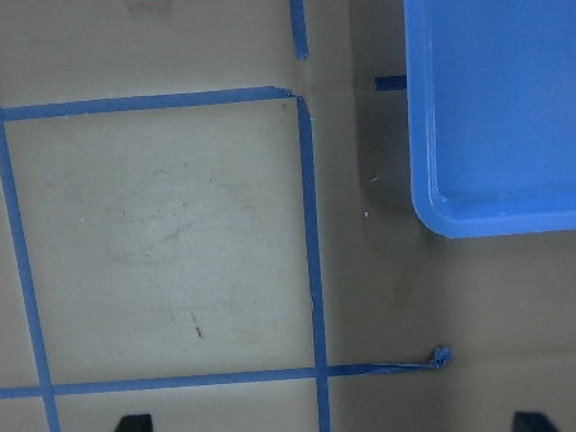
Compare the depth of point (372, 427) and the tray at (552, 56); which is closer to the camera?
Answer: the tray at (552, 56)
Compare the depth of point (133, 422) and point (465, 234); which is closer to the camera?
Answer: point (133, 422)
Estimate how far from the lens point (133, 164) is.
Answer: 18.4 inches
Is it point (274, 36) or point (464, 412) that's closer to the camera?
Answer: point (274, 36)
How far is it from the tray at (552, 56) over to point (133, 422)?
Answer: 16.6 inches
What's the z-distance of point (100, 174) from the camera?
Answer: 18.5 inches
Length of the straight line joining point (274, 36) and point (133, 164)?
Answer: 5.9 inches
